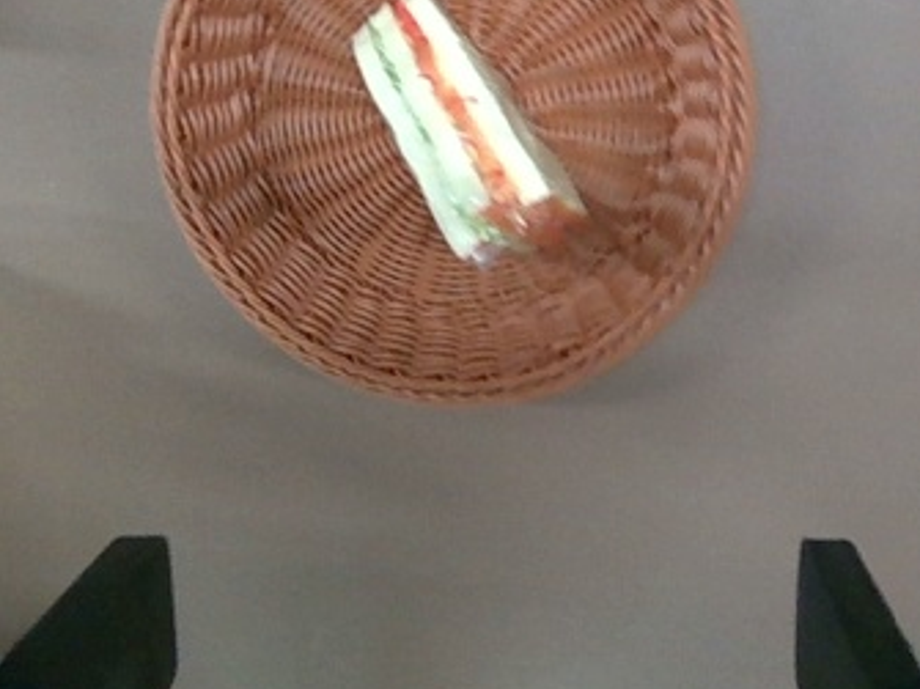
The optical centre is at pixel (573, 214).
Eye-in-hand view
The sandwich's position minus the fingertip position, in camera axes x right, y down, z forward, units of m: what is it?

(-0.036, -0.091, 0.313)

